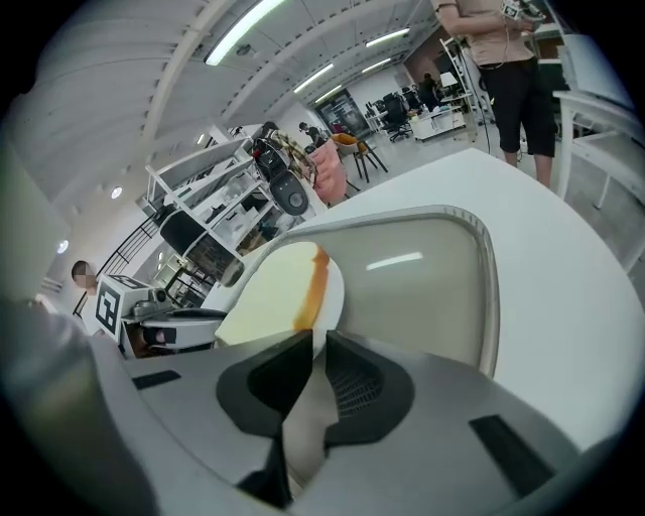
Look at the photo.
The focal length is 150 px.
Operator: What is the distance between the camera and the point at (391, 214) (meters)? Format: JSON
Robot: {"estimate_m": 0.170}
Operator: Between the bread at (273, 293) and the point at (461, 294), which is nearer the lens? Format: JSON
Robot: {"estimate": "point at (461, 294)"}
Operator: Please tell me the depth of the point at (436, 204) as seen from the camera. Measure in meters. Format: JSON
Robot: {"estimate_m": 0.143}
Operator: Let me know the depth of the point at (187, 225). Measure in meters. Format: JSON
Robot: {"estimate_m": 0.282}
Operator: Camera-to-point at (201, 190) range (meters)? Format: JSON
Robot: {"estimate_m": 1.527}
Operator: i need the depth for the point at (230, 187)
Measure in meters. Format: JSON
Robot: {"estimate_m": 2.031}
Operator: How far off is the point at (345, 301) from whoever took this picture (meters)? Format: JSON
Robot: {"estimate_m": 0.133}
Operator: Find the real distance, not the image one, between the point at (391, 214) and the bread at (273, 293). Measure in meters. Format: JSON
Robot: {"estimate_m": 0.156}
